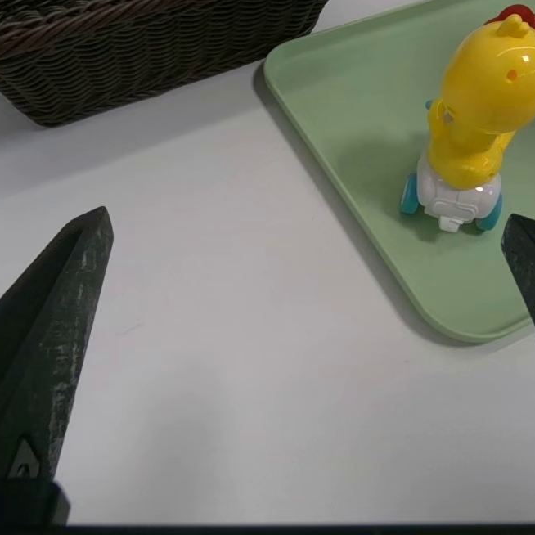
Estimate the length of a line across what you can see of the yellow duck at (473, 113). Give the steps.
True span ≈ 4.3 cm
Opposite edges: (436, 99), (516, 130)
Apparent span = sqrt((516 - 436)^2 + (130 - 99)^2) = 86 px
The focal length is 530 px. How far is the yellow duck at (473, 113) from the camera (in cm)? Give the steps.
Distance = focal length * true span / apparent span = 530 * 4.3 / 86 = 26.5 cm
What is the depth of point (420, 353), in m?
0.284
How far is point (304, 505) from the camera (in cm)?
24.6
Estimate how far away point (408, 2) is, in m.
0.453
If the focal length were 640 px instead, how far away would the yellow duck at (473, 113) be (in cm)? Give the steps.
Distance = focal length * true span / apparent span = 640 * 4.3 / 86 = 32.0 cm
